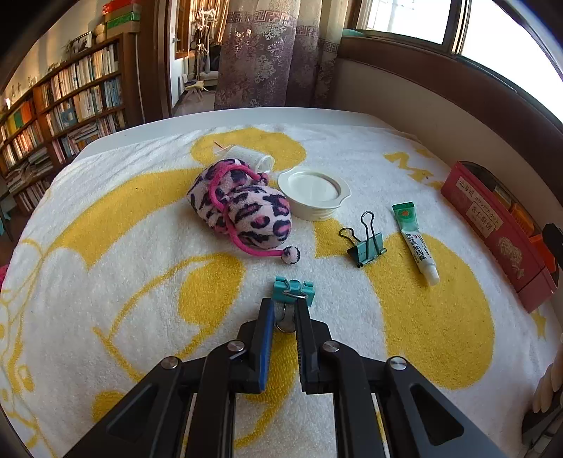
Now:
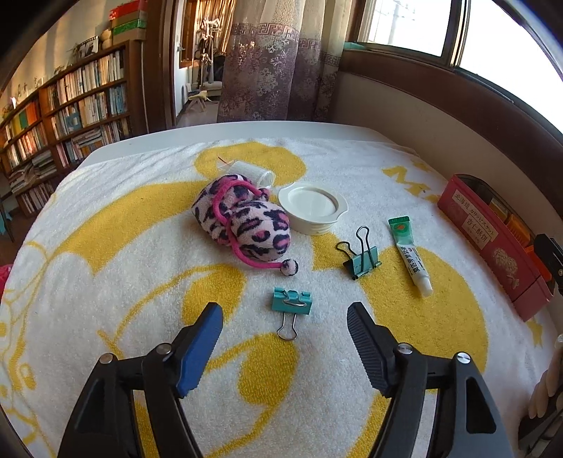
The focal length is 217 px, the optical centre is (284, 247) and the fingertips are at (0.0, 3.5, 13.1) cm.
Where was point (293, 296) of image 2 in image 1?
[294, 286]
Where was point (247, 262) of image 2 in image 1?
[246, 250]
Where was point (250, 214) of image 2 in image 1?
[248, 199]
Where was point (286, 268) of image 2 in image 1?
[287, 256]
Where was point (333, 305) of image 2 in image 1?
[337, 294]
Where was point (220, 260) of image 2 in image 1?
[217, 249]
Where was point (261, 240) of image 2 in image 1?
[260, 226]
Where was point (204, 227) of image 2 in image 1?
[201, 214]
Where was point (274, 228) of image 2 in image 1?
[274, 213]
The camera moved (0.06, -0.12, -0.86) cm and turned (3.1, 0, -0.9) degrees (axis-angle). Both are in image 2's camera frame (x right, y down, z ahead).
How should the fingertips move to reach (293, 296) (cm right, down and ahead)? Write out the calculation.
Match in image 1: (294, 286)
Lens distortion: small
Without the rotation = (294, 286) rotated by (-3.1, 0, 0.9) degrees = (293, 298)
Parallax in y = 298 - 296 = 2 px, too small to triangulate
Estimated depth ~ 13.5 cm
Right of the camera = (x - centre x) * depth / focal length = (293 - 284) * 13.5 / 217 = 0.6 cm
Down from the camera = (y - centre y) * depth / focal length = (296 - 247) * 13.5 / 217 = 3.0 cm
From the fingertips = (right, down, depth) - fingertips = (0.6, 3.0, 13.5) - (0.0, 3.5, 13.1) = (0.6, -0.5, 0.4) cm
Would closing now pinch that exact spot? maybe
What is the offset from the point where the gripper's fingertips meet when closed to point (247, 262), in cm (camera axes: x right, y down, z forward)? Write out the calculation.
Match in image 1: (246, 250)
Lens distortion: small
Without the rotation = (246, 250) rotated by (-3.1, 0, 0.9) degrees = (246, 261)
Parallax in x = 246 - 247 = -1 px, too small to triangulate
Estimated depth ~ 14.9 cm
Right of the camera = (x - centre x) * depth / focal length = (247 - 284) * 14.9 / 217 = -2.5 cm
Down from the camera = (y - centre y) * depth / focal length = (262 - 247) * 14.9 / 217 = 1.0 cm
From the fingertips = (right, down, depth) - fingertips = (-2.5, 1.0, 14.9) - (0.0, 3.5, 13.1) = (-2.5, -2.5, 1.8) cm
Would closing now pinch that exact spot? no
